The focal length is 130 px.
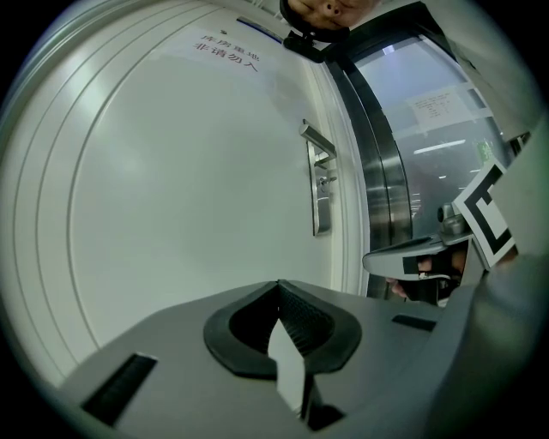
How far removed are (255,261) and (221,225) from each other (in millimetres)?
76

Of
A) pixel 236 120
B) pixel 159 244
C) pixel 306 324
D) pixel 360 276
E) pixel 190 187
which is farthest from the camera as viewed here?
pixel 360 276

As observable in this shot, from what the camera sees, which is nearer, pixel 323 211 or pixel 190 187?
pixel 190 187

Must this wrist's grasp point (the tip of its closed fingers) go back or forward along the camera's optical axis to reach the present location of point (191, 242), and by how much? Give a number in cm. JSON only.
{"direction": "forward", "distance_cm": 3.6}

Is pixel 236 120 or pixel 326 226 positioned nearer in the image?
pixel 236 120

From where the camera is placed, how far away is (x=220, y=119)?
178 mm

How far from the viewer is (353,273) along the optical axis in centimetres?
32.6

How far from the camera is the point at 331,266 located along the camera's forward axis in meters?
0.327

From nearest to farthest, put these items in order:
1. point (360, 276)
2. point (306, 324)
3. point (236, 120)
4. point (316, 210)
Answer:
point (306, 324) < point (236, 120) < point (316, 210) < point (360, 276)

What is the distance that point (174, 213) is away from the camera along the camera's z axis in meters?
0.136

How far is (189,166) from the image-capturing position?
0.491ft

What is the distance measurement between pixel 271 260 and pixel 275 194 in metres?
0.119

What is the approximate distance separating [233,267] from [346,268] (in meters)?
0.309

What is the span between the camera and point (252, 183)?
0.209 metres

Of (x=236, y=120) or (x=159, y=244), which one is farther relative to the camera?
(x=236, y=120)

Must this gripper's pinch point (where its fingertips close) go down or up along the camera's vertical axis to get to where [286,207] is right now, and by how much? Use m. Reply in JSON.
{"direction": "up", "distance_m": 0.075}

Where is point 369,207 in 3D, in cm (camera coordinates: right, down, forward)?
(42.3, -4.9, 50.2)

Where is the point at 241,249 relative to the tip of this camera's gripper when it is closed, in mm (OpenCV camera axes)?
(-57, -6, 75)

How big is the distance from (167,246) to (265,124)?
0.276 meters

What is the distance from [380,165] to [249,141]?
26.51 inches

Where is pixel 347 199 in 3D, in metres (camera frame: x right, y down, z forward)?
(0.212, -0.054, 0.344)

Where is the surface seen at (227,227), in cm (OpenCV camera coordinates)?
(-6.6, 1.4, 17.7)

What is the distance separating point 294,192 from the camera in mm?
267

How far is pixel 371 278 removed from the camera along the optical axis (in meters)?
0.458

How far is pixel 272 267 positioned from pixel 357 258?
28.0 cm

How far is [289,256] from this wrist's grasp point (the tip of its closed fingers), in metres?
0.134

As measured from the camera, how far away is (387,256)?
4.20 inches
